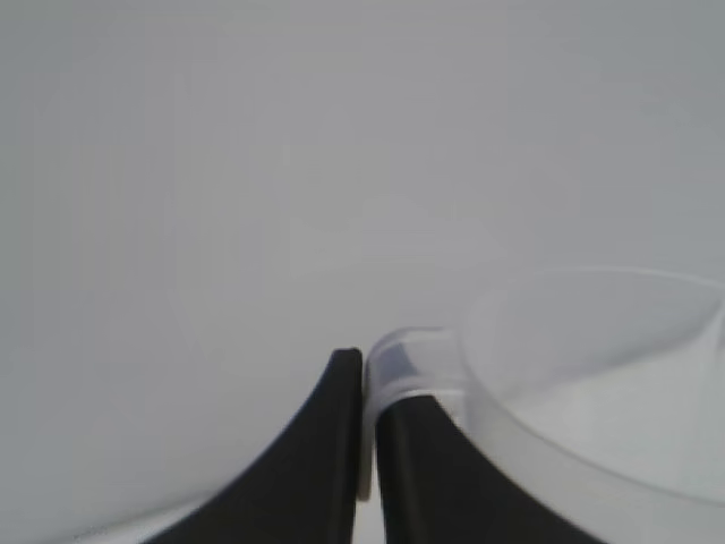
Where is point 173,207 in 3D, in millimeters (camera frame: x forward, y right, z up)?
(296, -99, 25)

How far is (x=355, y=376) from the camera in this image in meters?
0.104

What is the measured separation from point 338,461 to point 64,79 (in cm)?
25.5

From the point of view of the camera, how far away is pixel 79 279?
0.296 metres

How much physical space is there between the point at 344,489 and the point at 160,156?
248 millimetres

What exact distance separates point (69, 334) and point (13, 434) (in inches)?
2.93

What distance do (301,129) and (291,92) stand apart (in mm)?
18

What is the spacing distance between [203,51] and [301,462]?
23.9 cm

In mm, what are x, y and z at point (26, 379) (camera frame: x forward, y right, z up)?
(313, -182, -65)

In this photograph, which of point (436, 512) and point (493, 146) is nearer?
point (436, 512)

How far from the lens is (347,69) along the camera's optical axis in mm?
285

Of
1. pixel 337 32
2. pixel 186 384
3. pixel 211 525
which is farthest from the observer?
pixel 186 384

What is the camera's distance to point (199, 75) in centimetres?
27.5

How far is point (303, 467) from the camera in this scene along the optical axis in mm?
77

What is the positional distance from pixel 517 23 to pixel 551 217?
4.14 inches

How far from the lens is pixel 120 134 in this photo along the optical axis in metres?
0.279

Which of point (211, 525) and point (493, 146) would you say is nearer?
point (211, 525)

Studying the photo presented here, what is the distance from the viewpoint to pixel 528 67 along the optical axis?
298mm

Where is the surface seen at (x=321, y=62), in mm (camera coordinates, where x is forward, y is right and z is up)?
(282, -23, 93)

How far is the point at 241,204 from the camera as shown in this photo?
0.978 feet

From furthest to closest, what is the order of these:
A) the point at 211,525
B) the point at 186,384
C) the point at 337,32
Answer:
the point at 186,384, the point at 337,32, the point at 211,525

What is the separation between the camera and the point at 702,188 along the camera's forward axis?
337 mm

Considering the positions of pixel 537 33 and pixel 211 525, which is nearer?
pixel 211 525
